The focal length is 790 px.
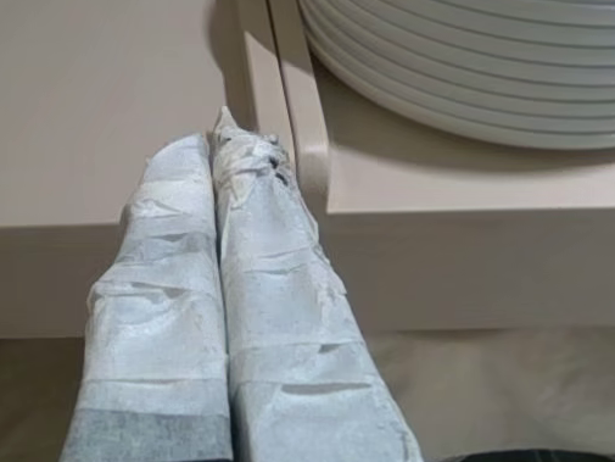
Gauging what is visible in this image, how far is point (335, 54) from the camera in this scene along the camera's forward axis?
1.336 ft

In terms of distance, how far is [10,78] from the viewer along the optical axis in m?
0.41

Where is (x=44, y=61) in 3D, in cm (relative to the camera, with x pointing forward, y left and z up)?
(42.5, 15.0, 9.7)

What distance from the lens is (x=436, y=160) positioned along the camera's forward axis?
1.280ft

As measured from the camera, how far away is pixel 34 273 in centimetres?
35.8

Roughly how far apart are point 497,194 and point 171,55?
0.19m

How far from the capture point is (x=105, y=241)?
0.35m

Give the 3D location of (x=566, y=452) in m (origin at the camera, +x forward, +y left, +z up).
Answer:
(0.793, -0.232, -0.204)

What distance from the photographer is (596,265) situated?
0.41 m

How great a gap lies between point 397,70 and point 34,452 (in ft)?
1.67

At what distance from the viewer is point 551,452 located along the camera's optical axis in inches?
30.70

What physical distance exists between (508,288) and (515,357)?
256 millimetres

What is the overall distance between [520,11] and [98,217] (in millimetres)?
197

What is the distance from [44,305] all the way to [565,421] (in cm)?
48.7

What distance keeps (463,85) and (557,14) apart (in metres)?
0.05

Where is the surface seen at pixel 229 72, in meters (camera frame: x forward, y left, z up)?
(0.427, 0.044, 0.087)

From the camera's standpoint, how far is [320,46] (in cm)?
41.9

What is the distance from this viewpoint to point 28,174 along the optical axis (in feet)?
1.18
